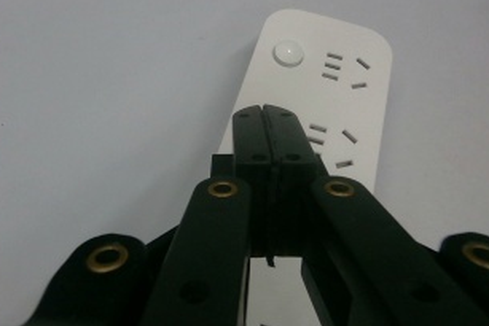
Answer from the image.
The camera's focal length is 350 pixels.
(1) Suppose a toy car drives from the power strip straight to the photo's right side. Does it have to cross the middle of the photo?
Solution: no
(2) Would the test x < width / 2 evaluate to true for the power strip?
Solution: no
